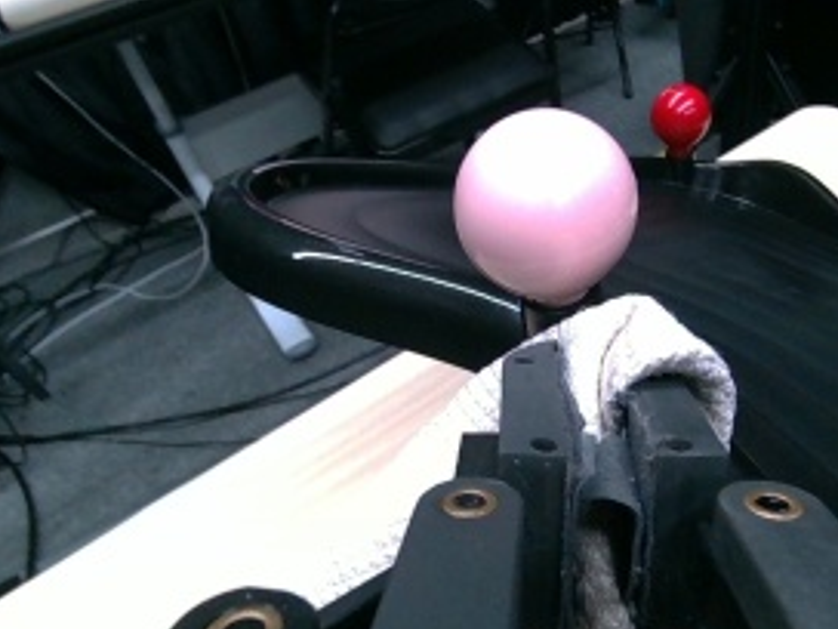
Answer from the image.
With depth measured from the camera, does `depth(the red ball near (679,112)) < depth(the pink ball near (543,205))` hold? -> no
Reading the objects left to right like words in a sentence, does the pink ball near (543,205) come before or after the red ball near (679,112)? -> before
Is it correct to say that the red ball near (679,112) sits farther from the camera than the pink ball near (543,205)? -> yes
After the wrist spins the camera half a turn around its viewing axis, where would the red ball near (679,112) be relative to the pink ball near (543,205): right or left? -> left
